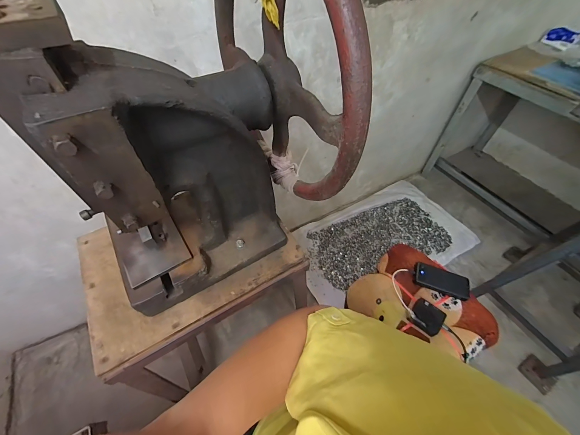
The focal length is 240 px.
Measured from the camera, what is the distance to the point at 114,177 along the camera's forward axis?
25.9cm

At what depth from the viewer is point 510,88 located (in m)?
1.121

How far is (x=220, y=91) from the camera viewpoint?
0.333 meters

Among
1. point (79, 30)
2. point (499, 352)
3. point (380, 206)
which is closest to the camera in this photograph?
point (79, 30)

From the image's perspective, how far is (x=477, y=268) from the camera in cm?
125.2

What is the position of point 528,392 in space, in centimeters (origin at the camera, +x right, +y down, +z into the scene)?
(95.4, 70.0, 98.0)

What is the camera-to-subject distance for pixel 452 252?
51.50 inches

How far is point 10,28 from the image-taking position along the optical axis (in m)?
0.191

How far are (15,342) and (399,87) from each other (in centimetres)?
184.3

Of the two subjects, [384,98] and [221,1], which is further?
[384,98]

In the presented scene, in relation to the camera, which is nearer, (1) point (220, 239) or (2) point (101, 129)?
(2) point (101, 129)

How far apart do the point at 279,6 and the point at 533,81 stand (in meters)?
1.291

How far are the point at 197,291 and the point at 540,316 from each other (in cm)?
153.4

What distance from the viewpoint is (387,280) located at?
0.774 meters

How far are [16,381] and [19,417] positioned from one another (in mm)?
130

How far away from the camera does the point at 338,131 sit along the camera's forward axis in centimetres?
30.9

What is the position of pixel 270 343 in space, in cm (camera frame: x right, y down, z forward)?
(-2.2, 14.1, 27.4)

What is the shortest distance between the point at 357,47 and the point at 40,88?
0.291 meters

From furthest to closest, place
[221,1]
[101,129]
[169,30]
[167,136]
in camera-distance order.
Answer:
1. [169,30]
2. [221,1]
3. [167,136]
4. [101,129]

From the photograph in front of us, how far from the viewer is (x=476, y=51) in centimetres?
108.4

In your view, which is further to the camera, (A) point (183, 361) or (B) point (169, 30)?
(A) point (183, 361)

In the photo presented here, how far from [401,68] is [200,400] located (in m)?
1.186

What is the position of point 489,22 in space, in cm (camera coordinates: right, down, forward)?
(80.1, -78.3, 98.2)
